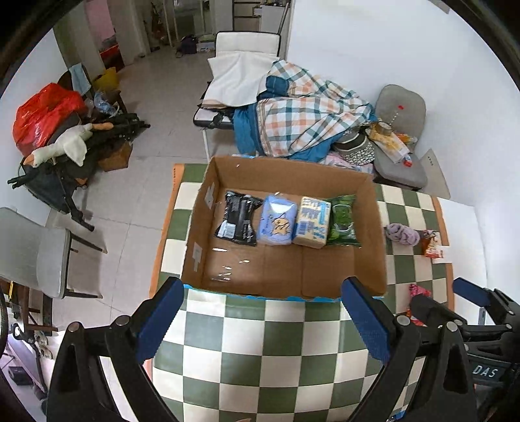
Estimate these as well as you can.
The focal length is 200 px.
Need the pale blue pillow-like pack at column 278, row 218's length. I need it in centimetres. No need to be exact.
10 centimetres
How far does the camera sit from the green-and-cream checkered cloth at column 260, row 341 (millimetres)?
335 millimetres
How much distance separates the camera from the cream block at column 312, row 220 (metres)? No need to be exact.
0.38 metres
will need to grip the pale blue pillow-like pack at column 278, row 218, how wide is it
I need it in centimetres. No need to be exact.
7 centimetres
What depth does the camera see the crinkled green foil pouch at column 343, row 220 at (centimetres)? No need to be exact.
38 centimetres
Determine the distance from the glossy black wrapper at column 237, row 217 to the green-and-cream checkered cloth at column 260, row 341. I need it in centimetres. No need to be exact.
25 centimetres
